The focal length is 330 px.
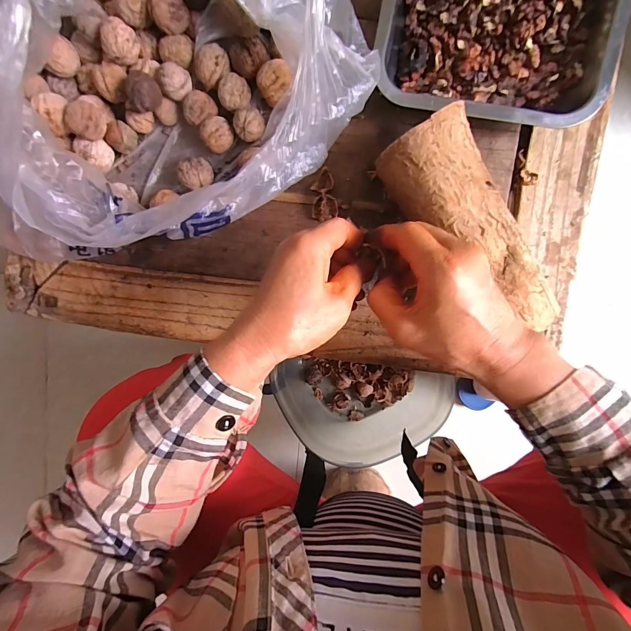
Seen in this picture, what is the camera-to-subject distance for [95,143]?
33.5cm

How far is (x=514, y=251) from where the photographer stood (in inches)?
10.64

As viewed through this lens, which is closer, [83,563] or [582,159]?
[83,563]

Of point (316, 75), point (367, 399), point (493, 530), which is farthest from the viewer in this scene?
point (367, 399)

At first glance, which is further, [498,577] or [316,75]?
[316,75]

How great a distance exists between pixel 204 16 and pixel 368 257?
285 millimetres

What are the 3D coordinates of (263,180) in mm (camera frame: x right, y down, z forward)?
(-47, -121, 295)

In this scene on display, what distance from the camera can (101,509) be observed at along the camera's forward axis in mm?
199

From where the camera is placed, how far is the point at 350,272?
0.242m

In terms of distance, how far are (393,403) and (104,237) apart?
1.948ft

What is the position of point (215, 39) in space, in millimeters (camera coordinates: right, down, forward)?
(-96, -268, 317)

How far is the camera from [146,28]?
32.2 cm

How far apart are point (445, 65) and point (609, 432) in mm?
341

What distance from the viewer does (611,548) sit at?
0.707ft

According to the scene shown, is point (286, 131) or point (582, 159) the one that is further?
point (582, 159)

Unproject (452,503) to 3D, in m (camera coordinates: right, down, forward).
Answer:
(0.104, 0.143, 0.249)

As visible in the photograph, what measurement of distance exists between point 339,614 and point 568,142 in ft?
1.453

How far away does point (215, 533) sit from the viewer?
30.6cm

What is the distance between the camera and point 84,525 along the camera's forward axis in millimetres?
194

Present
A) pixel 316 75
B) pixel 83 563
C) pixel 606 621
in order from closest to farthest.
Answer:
pixel 606 621, pixel 83 563, pixel 316 75

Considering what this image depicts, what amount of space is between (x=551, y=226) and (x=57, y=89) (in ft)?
1.725

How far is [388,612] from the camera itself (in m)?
0.192

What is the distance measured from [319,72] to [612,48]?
0.254 m
